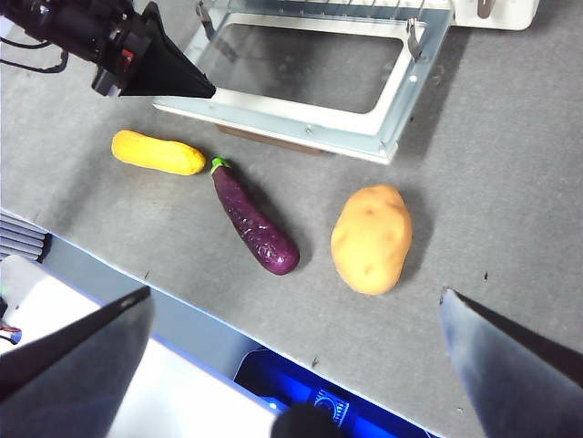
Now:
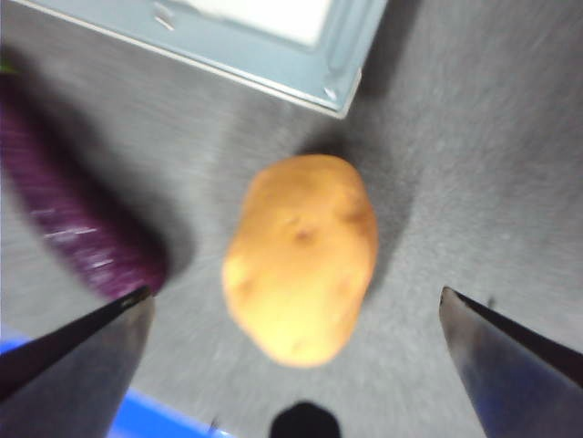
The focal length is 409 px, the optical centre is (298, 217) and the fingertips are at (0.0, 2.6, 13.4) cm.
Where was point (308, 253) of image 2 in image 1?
[372, 218]
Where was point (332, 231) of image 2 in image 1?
[383, 209]
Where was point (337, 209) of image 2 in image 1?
[386, 200]
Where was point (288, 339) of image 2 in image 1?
[362, 265]
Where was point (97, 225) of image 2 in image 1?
[266, 225]
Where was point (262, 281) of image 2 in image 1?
[349, 234]
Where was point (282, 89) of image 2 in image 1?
[359, 151]
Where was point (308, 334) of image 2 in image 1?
[372, 261]
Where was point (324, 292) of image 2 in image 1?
[380, 237]
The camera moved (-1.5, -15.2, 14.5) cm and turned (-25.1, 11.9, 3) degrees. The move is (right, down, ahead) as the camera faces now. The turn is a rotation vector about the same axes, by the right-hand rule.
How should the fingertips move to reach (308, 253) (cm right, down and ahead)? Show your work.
Same point in image 1: (372, 218)
Lens distortion: small
Without the rotation = (372, 218) rotated by (25.1, -11.9, -3) degrees = (283, 26)
Parallax in y = 26 − 253 = -227 px
Pixels from centre = 26 − 217 = -191 px
Depth = (focal length × move down − pixels from centre × move ahead) / parallax = (409 × (-15.2) − (-191) × 14.5) / (-227) = (-6216.8 − (-2769.5)) / (-227) = -3447.3 / (-227) = 15.2 cm
Right of the camera = (x − centre x) × depth / focal length = (308 − 298) × 15.2 / 409 = 0.4 cm
Down from the camera = (y − centre y) × depth / focal length = (253 − 217) × 15.2 / 409 = 1.3 cm
From the fingertips = (right, down, depth) − fingertips = (0.4, 1.3, 15.2) − (0.0, 2.6, 13.4) = (0.4, -1.3, 1.8) cm
Between the fingers? no
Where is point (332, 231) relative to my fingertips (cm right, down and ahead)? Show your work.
Same point in image 1: (383, 209)
Lens distortion: small
Without the rotation = (383, 209) rotated by (25.1, -11.9, -3) degrees = (295, 15)
Parallax in y = 15 − 231 = -216 px
Pixels from centre = 15 − 217 = -202 px
Depth = (focal length × move down − pixels from centre × move ahead) / parallax = (409 × (-15.2) − (-202) × 14.5) / (-216) = (-6216.8 − (-2929)) / (-216) = -3287.8 / (-216) = 15.2 cm
Right of the camera = (x − centre x) × depth / focal length = (332 − 298) × 15.2 / 409 = 1.3 cm
Down from the camera = (y − centre y) × depth / focal length = (231 − 217) × 15.2 / 409 = 0.5 cm
From the fingertips = (right, down, depth) − fingertips = (1.3, 0.5, 15.2) − (0.0, 2.6, 13.4) = (1.3, -2.1, 1.8) cm
Between the fingers? no
